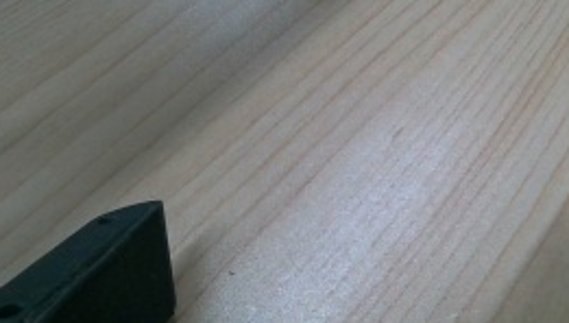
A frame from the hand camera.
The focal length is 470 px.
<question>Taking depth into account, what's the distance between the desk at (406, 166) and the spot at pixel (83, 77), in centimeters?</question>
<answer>About 9.5 centimeters.</answer>
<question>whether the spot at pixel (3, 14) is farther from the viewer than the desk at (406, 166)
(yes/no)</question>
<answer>Yes.</answer>
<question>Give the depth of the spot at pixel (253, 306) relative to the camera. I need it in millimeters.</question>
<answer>It's 103 millimeters away.</answer>
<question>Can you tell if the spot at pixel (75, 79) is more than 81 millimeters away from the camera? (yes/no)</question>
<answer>Yes.</answer>
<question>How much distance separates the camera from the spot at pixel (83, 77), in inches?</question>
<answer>That's 5.7 inches.</answer>
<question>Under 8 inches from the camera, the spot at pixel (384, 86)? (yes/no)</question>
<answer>Yes.</answer>
